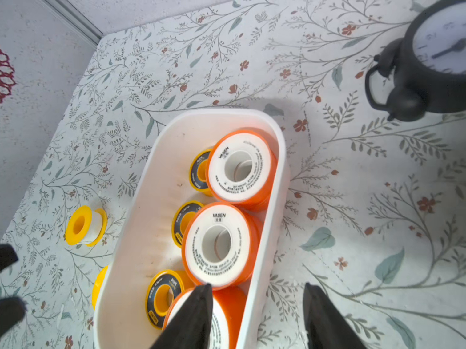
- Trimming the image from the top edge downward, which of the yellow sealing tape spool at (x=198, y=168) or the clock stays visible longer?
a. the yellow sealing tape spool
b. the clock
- a
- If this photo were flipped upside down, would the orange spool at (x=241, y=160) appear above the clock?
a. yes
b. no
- a
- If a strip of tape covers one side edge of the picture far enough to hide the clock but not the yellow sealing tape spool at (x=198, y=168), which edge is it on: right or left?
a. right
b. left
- a
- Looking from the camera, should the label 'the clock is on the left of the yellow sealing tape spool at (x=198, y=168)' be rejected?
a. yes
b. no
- a
